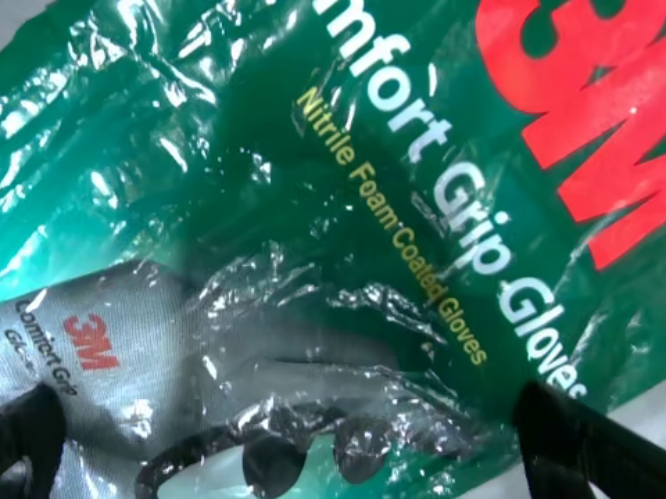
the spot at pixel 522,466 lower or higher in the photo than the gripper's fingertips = lower
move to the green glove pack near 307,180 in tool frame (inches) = 0.1 right / 1.9 up / 0.3 forward
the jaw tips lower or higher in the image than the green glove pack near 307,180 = lower
